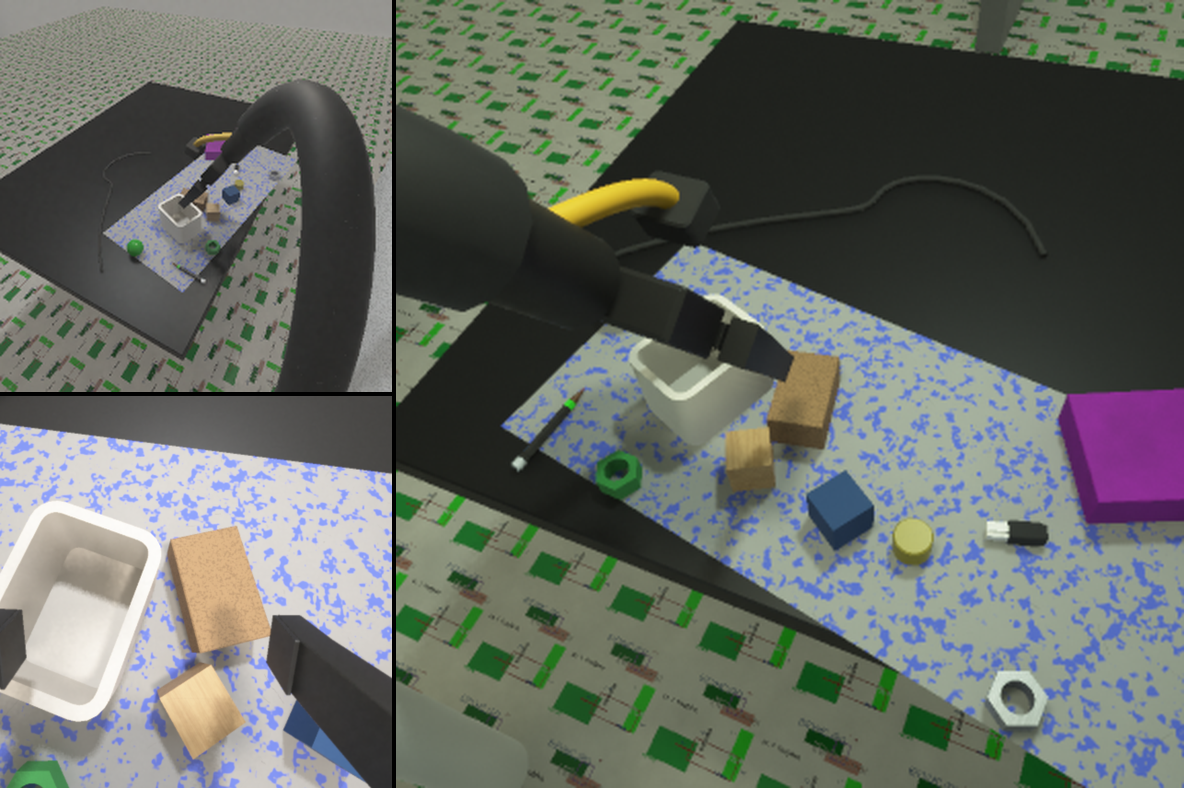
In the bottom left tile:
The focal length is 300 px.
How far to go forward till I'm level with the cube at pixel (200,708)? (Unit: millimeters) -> 39 mm
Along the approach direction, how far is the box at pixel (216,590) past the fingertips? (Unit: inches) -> 2.9 in
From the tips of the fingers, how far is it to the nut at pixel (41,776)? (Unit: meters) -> 0.126 m
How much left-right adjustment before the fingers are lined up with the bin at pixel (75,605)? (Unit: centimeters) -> Left 5.1 cm
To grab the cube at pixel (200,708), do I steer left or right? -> Right
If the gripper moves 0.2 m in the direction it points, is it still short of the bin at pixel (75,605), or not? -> No
